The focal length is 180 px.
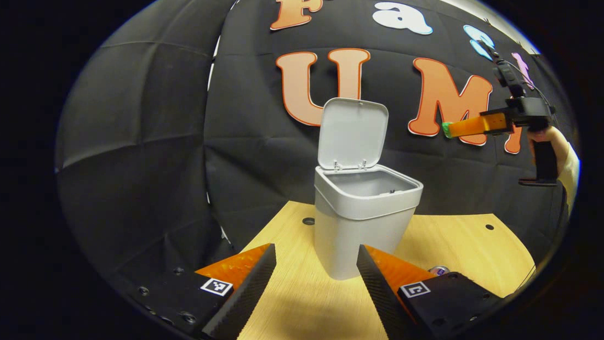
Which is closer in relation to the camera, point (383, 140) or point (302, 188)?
point (383, 140)

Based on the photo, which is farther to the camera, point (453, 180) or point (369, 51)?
point (453, 180)

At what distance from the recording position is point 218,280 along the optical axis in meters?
0.07

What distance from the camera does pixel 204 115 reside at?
613mm

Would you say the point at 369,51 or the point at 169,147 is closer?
the point at 369,51

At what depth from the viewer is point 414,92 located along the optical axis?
1.429 ft

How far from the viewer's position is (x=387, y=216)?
1.029ft

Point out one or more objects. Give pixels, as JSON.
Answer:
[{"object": "tabletop", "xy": [459, 239]}]

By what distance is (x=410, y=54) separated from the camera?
15.10 inches

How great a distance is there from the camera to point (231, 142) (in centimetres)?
64.5

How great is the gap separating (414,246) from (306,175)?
0.53m

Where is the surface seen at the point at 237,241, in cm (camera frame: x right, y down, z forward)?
(-35.6, 43.5, 83.1)

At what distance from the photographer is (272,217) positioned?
0.82 meters

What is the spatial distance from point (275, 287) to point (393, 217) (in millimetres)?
351

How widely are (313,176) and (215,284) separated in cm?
64.8

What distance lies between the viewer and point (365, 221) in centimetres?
30.2

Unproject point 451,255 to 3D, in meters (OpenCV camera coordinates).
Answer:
(0.503, 0.344, 0.368)

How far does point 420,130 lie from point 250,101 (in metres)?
0.63
